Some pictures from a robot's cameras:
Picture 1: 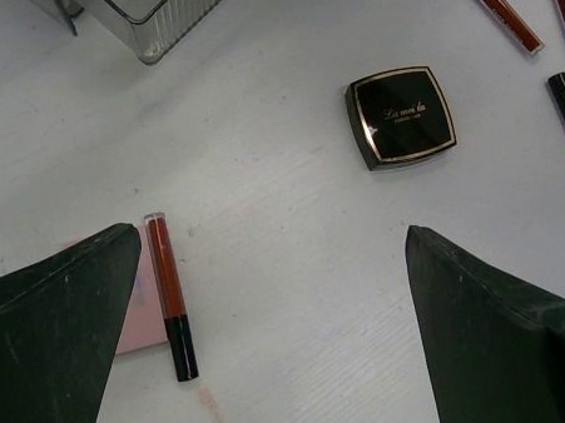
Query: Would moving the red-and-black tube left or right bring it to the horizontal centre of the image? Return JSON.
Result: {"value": "right"}
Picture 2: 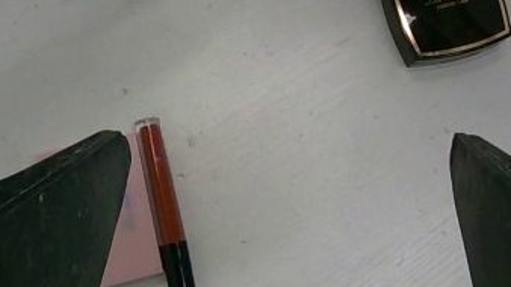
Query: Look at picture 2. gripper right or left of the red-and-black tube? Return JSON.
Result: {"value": "right"}
